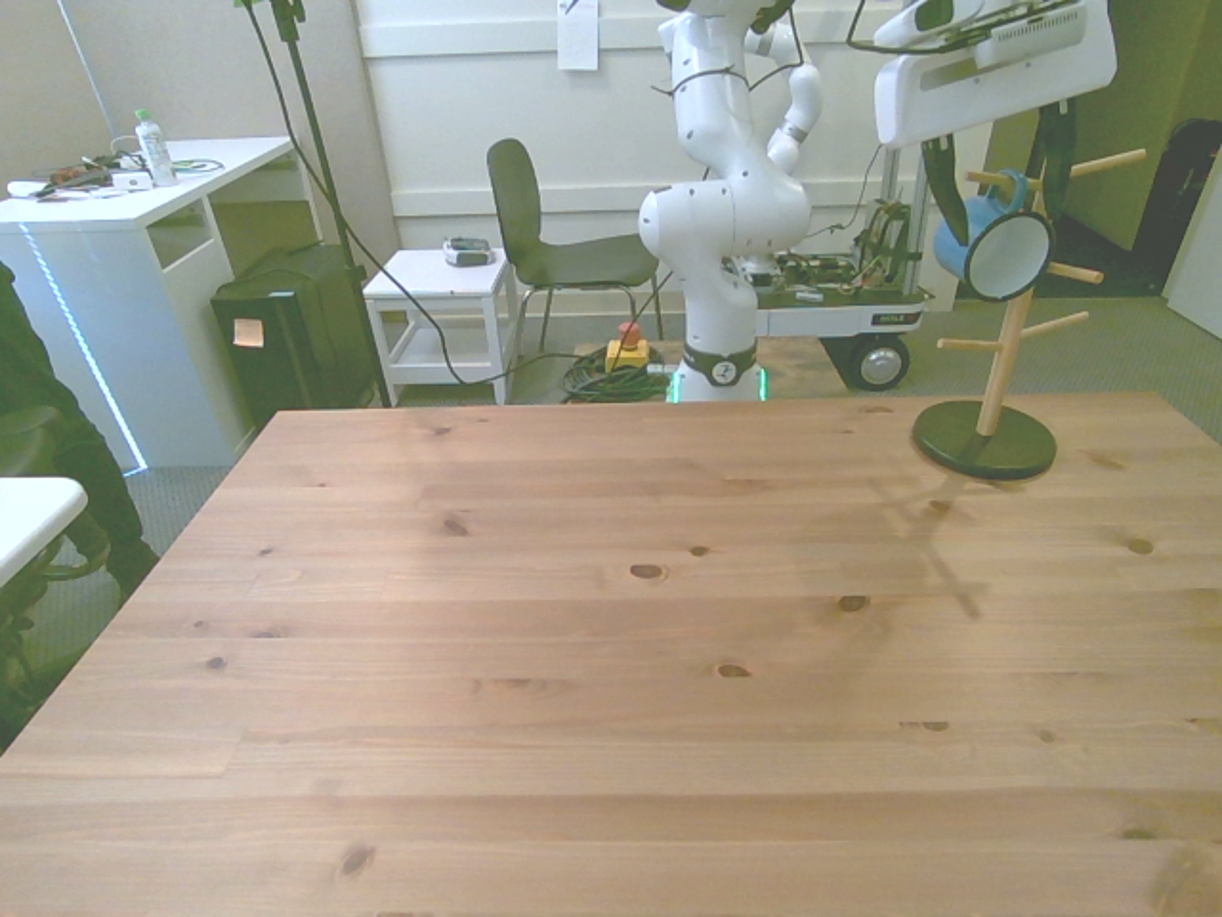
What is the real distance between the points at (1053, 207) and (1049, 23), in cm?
15.0
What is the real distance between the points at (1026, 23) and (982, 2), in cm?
4.9
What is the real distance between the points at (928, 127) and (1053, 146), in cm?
11.7
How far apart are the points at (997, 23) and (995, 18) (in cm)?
0.5
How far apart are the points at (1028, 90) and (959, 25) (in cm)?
8.2
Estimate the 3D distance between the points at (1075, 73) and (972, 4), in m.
0.12
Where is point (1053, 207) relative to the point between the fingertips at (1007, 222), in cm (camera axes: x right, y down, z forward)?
3.7, -1.1, -0.8
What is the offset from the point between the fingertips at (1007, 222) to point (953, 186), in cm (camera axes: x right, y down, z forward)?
-5.9, -2.5, -2.2
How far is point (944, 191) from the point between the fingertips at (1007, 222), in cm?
7.0
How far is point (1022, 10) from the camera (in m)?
0.62
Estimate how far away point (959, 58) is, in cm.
63.4
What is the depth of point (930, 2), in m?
0.60
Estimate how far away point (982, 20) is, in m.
0.62
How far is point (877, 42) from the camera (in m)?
0.66
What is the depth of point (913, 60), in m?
0.63
